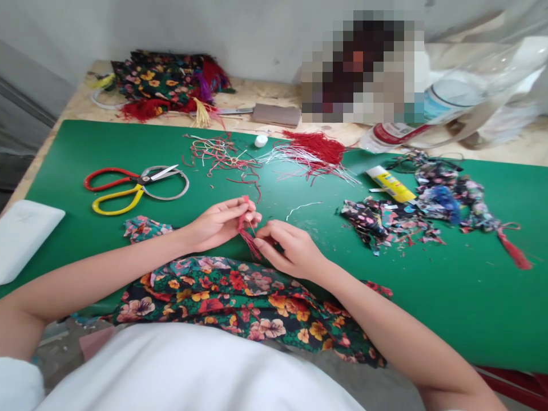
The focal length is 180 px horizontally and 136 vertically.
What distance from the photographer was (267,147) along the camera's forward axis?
13.91 inches

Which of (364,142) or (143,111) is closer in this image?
(143,111)

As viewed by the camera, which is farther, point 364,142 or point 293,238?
point 364,142

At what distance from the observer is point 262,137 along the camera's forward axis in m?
0.332

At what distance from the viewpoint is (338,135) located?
0.408 m

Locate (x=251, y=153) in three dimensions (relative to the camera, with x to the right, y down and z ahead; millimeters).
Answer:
(-43, -129, 339)

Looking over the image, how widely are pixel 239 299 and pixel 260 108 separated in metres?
0.440

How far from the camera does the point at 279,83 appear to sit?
1.350 ft

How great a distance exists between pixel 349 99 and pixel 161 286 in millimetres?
554

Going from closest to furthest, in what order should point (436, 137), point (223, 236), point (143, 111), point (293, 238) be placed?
point (293, 238)
point (223, 236)
point (143, 111)
point (436, 137)

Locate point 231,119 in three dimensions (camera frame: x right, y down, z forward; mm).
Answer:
(-85, -227, 351)

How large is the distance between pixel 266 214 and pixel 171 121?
299 millimetres

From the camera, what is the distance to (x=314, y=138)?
0.375 m

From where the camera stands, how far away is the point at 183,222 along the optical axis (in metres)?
0.268

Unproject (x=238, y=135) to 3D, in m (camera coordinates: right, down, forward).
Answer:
(-0.069, -0.175, 0.340)

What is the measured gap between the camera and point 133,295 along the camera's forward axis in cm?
21.6

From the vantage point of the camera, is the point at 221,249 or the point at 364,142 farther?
the point at 364,142

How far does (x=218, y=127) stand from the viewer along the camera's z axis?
1.102 feet

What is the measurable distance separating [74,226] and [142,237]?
0.385 feet

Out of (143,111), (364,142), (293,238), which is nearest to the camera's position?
(293,238)

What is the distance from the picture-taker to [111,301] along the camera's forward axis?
0.208 m

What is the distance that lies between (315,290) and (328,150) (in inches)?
12.37

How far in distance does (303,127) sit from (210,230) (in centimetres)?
32.9
